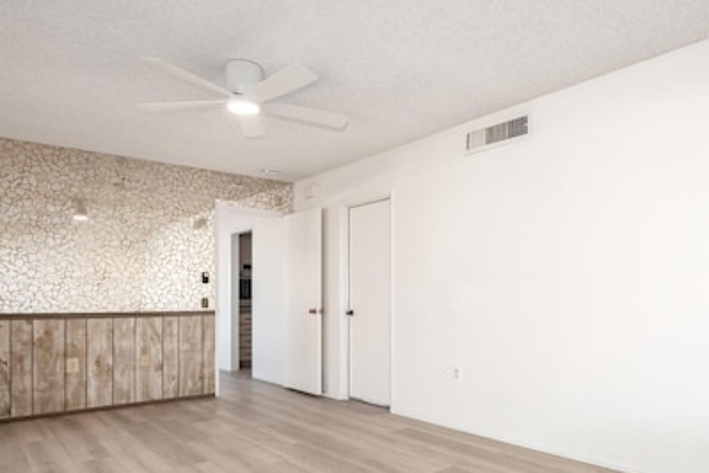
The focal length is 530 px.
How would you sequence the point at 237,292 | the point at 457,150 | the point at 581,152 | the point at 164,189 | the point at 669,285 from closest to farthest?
the point at 669,285
the point at 581,152
the point at 457,150
the point at 164,189
the point at 237,292

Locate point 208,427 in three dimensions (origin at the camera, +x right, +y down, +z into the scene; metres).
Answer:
(-1.21, 1.63, 4.53)

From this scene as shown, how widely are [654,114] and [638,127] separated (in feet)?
0.37

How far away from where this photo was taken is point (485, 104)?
3.99m

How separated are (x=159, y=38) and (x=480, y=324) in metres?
2.86

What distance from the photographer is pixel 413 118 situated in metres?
4.36

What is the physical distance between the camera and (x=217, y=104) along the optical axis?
3413mm

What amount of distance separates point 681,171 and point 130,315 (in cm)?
508

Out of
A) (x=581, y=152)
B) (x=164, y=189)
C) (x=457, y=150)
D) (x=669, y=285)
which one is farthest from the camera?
(x=164, y=189)

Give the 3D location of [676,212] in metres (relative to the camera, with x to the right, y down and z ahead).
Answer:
(1.90, -0.15, 2.91)

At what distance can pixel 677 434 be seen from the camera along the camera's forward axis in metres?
2.75

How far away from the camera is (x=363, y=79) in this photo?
3.67 metres

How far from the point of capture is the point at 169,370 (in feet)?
18.9

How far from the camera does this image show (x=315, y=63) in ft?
11.3

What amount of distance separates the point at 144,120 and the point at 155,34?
5.15ft

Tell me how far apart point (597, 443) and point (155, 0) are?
3.55 meters

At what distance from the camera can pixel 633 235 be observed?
3107 millimetres

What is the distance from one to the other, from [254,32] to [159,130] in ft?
6.88

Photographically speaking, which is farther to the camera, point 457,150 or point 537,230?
point 457,150

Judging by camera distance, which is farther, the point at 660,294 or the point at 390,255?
the point at 390,255

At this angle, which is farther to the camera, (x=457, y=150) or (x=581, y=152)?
(x=457, y=150)

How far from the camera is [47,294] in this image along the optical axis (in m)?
5.31

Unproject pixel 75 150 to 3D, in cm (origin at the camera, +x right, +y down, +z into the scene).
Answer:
(-262, -79, 559)
